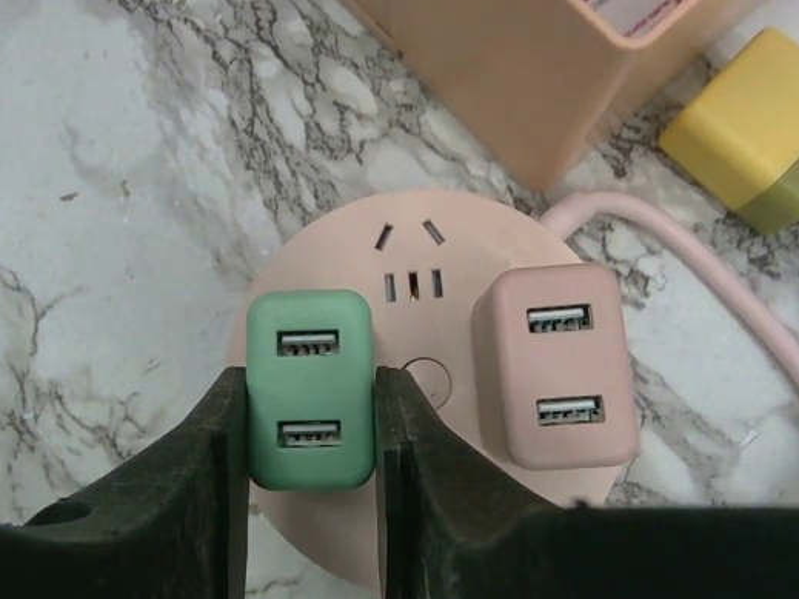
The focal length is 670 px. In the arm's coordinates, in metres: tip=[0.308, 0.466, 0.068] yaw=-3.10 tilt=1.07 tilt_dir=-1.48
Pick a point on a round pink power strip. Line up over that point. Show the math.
Round pink power strip: pixel (414, 248)
Where the gripper would land: (319, 382)
Error right in the picture ≈ 0.023 m
Error up in the picture ≈ 0.036 m
Picture right, in the arm's axes = (cos(yaw), sin(yaw)) = (cos(-3.10), sin(-3.10)) = (-0.999, -0.042)
Picture up, in the arm's axes = (-sin(yaw), cos(yaw)) = (0.042, -0.999)
Move = error right * picture right + error up * picture up = 0.023 * (-0.999, -0.042) + 0.036 * (0.042, -0.999) = (-0.021, -0.037) m
Goal = tip + move = (0.308, 0.466) + (-0.021, -0.037) = (0.287, 0.429) m
Length of the move = sqrt((-0.021)^2 + (-0.037)^2) = 0.043 m
Lined up before moving (within 0.02 m)? 0.043 >= 0.02, so no
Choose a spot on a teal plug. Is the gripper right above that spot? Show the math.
Teal plug: pixel (305, 325)
Where the gripper would land: (319, 382)
Error right in the picture ≈ -0.002 m
Error up in the picture ≈ 0.010 m
Picture right, in the arm's axes = (cos(yaw), sin(yaw)) = (cos(-3.10), sin(-3.10)) = (-0.999, -0.042)
Picture up, in the arm's axes = (-sin(yaw), cos(yaw)) = (0.042, -0.999)
Move = error right * picture right + error up * picture up = -0.002 * (-0.999, -0.042) + 0.010 * (0.042, -0.999) = (0.002, -0.010) m
Goal = tip + move = (0.308, 0.466) + (0.002, -0.010) = (0.310, 0.456) m
Length of the move = sqrt(0.002^2 + (-0.010)^2) = 0.010 m
Lined up (within 0.02 m)? 0.010 < 0.02, so yes
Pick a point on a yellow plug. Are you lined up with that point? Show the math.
Yellow plug: pixel (778, 133)
Where the gripper would land: (319, 382)
Error right in the picture ≈ 0.123 m
Error up in the picture ≈ 0.068 m
Picture right, in the arm's axes = (cos(yaw), sin(yaw)) = (cos(-3.10), sin(-3.10)) = (-0.999, -0.042)
Picture up, in the arm's axes = (-sin(yaw), cos(yaw)) = (0.042, -0.999)
Move = error right * picture right + error up * picture up = 0.123 * (-0.999, -0.042) + 0.068 * (0.042, -0.999) = (-0.120, -0.073) m
Goal = tip + move = (0.308, 0.466) + (-0.120, -0.073) = (0.188, 0.393) m
Length of the move = sqrt((-0.120)^2 + (-0.073)^2) = 0.140 m
Lined up (within 0.02 m)? 0.140 >= 0.02, so no
